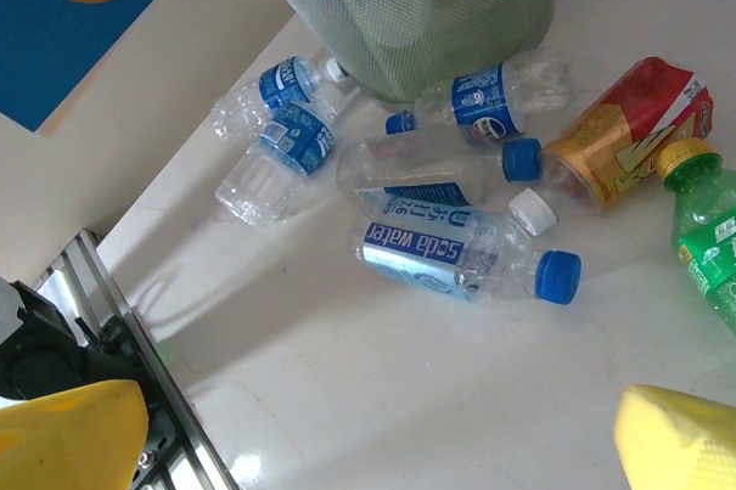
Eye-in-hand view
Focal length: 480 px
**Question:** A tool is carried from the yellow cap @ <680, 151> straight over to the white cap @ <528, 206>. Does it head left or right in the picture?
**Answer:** left

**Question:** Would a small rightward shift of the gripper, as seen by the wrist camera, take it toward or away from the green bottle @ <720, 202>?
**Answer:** toward

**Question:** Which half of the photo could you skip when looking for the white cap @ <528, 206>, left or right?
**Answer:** left

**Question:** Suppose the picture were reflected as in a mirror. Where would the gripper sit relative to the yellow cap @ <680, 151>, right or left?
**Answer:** right

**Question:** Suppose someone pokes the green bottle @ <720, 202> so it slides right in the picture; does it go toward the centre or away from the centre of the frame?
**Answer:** away from the centre

